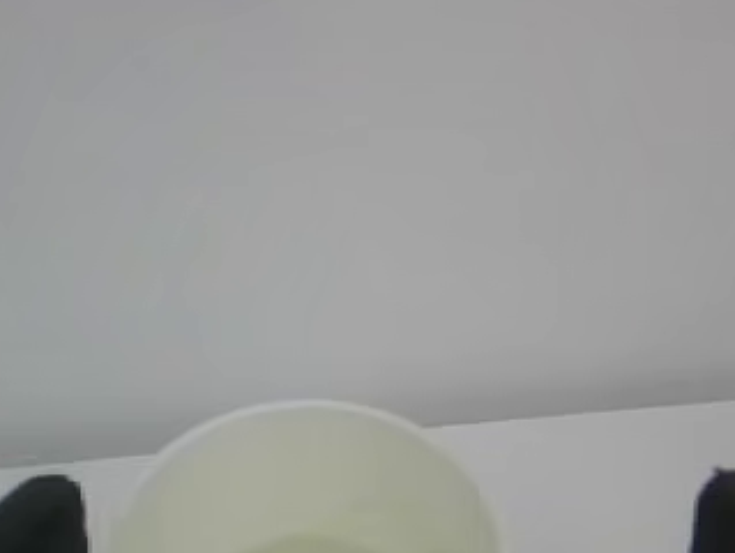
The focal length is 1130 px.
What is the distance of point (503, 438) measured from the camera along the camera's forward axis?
0.45 m

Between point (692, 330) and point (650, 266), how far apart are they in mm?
42

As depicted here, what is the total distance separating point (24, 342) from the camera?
414 mm

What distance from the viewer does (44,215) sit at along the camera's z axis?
0.39m

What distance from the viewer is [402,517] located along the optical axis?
26.9 cm

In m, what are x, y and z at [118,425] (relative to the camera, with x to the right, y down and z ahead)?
(-0.097, 0.058, 0.445)

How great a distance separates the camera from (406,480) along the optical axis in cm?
26.6

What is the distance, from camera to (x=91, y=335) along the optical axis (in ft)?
1.37

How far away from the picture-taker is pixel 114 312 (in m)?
0.41

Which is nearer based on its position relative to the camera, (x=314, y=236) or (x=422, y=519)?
(x=422, y=519)

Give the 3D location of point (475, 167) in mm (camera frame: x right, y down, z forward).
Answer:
(39, -39, 405)

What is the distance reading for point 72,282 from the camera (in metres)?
0.40

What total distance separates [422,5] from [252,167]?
8.0cm

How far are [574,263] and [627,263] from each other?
0.072ft

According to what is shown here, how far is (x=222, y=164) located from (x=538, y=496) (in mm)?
166

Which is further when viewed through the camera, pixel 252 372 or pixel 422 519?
pixel 252 372

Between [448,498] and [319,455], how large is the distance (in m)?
0.03

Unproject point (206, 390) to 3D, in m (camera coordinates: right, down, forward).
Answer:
(-0.063, 0.045, 0.444)

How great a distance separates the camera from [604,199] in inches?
16.67

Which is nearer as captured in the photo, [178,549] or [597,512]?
[178,549]

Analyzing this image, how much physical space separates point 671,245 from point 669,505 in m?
0.10
